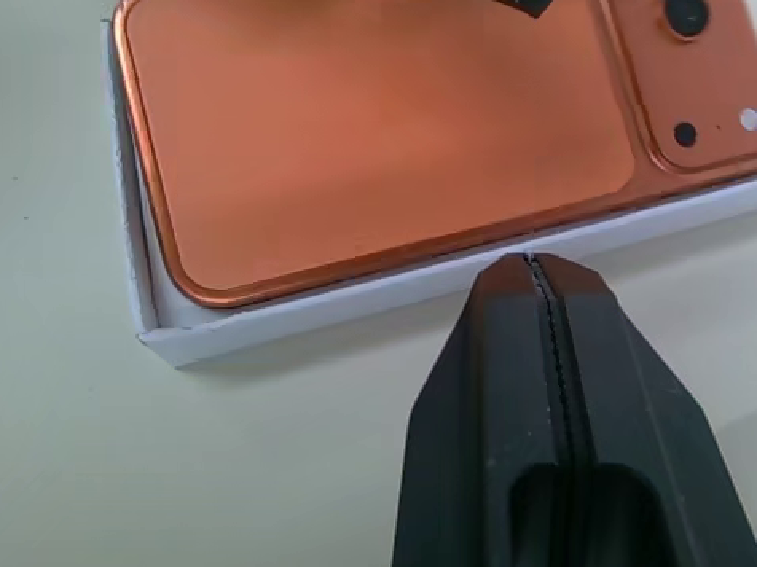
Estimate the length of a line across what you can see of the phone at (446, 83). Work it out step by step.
Actual span ≈ 15.7 cm
Endpoints: (140, 156), (748, 13)
Span in pixels = √((748 − 140)² + (156 − 13)²) = 625 px
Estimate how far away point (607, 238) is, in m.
0.163
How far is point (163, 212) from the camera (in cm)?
12.9
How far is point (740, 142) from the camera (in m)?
0.166
